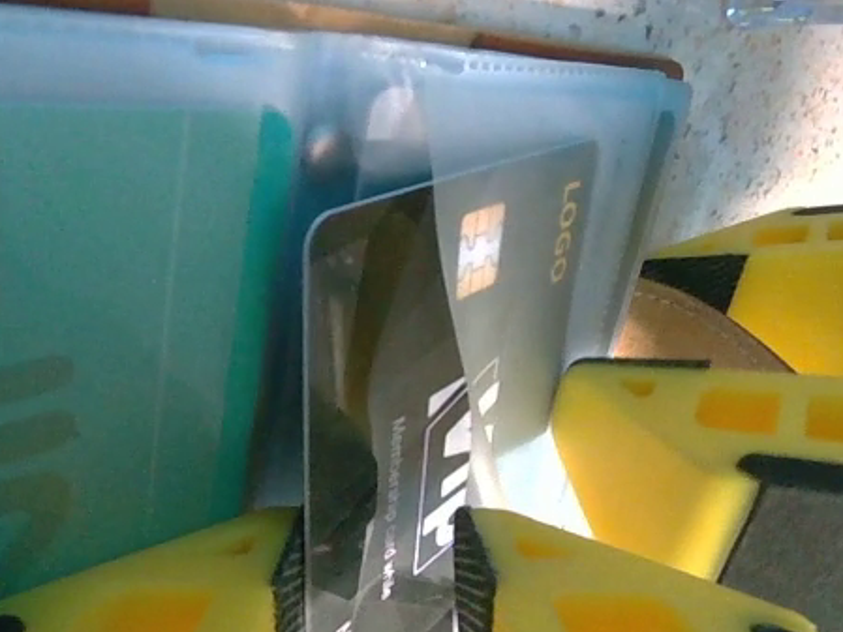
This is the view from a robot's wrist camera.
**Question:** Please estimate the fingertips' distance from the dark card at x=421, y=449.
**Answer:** 1.3 cm

